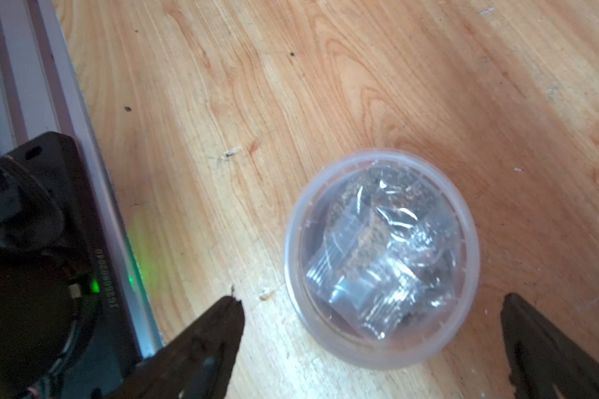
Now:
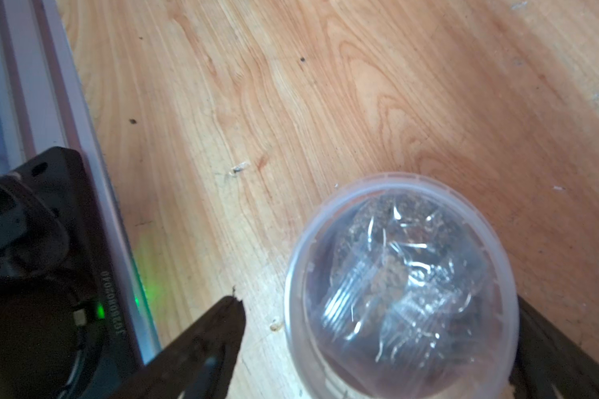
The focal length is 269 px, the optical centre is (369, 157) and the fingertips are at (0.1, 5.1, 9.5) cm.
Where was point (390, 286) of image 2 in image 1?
[375, 242]
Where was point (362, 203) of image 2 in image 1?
[352, 174]
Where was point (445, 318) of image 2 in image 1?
[420, 268]
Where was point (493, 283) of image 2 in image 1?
[461, 242]
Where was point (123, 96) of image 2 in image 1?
[118, 85]
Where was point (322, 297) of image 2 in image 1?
[315, 250]
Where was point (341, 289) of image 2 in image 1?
[333, 244]
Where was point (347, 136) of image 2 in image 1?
[332, 124]
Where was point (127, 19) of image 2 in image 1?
[122, 13]
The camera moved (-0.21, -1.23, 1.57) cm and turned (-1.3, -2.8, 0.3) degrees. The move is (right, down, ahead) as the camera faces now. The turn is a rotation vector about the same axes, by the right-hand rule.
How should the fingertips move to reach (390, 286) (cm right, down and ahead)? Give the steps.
Match in image 1: (375, 242)
Lens distortion: small
With the camera's turn undone = (375, 242) rotated by (1.3, 2.8, -0.3) degrees = (389, 235)
Shift in y = 235 - 286 = -51 px
Pixels from centre = 235 - 157 = 78 px
Depth = (focal length × move down - pixels from centre × move ahead) / shift = (269 × (-1.23) - 78 × 1.57) / (-51) = (-330.87 - 122.46) / (-51) = -453.33 / (-51) = 8.9 cm
Right of the camera ≈ 0.7 cm
Down from the camera ≈ 4.0 cm
Offset = (right, down, depth) - fingertips = (0.7, 4.0, 8.9) - (0.1, 5.1, 9.5) = (0.6, -1.1, -0.6) cm
Between the fingers? maybe
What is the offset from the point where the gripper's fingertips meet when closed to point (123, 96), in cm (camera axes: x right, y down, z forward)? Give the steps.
Match in image 1: (118, 85)
Lens distortion: small
With the camera's turn undone = (118, 85) rotated by (1.3, 2.8, -0.3) degrees = (140, 83)
Shift in x = 140 - 123 = 17 px
Pixels from centre = 140 - 369 = -229 px
Depth = (focal length × move right - pixels from centre × move ahead) / shift = (269 × (-0.21) - (-229) × 1.57) / 17 = (-56.49 - (-359.53)) / 17 = 303.04 / 17 = 17.8 cm
Right of the camera ≈ -16.3 cm
Down from the camera ≈ -3.7 cm
Offset = (right, down, depth) - fingertips = (-16.3, -3.7, 17.8) - (0.1, 5.1, 9.5) = (-16.4, -8.8, 8.3) cm
Between the fingers? no
